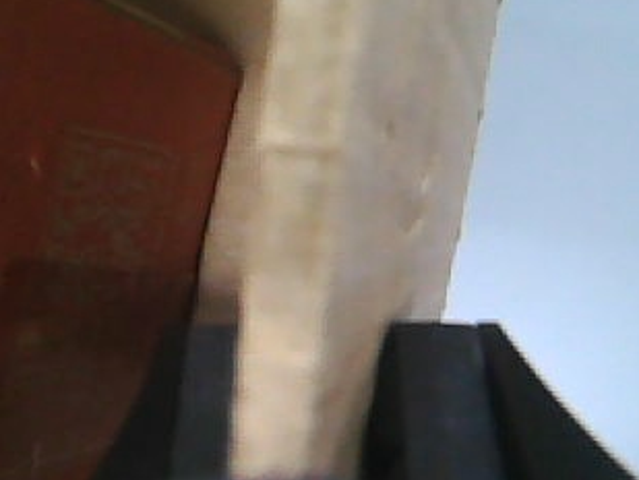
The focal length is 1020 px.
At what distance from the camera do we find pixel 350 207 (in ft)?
0.282

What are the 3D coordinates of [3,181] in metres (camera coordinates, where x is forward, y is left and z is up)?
(0.189, 0.058, 0.011)

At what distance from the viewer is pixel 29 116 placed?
192mm

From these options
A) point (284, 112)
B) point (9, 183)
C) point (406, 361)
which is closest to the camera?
point (284, 112)

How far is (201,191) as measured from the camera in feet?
0.860

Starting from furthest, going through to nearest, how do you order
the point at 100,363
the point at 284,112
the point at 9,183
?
the point at 100,363 > the point at 9,183 > the point at 284,112

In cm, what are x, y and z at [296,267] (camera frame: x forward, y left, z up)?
(8.1, 0.2, -0.2)

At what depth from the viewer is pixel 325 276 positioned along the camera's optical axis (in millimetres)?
81

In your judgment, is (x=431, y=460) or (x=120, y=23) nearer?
(x=431, y=460)

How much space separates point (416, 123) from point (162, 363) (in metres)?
0.041

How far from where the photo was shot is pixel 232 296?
0.880 ft

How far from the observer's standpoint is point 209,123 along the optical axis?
259 millimetres

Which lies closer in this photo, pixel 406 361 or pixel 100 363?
pixel 406 361

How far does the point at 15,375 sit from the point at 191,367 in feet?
0.391

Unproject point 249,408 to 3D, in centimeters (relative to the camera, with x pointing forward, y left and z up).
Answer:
(8.1, 0.5, -1.3)

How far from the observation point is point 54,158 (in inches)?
7.98

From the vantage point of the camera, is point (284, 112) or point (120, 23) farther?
point (120, 23)

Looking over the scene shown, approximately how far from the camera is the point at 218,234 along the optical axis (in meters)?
0.270

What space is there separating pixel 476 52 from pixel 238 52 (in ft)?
0.345

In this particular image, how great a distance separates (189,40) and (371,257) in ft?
0.526

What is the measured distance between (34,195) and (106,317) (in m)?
0.044

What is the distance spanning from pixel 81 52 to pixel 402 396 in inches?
5.11

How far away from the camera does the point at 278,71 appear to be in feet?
0.263
